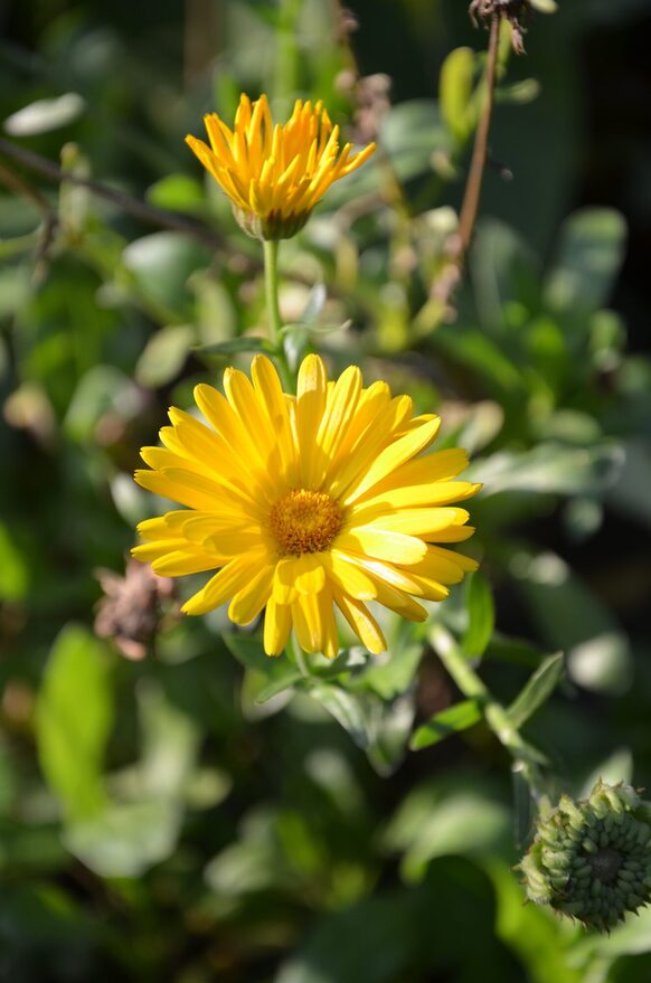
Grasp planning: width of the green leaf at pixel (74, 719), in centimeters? Somewhere near 1.7 cm.
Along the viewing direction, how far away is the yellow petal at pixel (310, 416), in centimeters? Somewhere near 27.6 cm.
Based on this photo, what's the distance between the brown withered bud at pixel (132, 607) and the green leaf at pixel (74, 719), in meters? The distance is about 0.095 m.
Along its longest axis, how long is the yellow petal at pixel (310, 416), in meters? Somewhere around 0.021 m.
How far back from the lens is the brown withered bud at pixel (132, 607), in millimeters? The depth is 317 mm.
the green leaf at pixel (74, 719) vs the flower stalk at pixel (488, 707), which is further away The green leaf sits farther back.
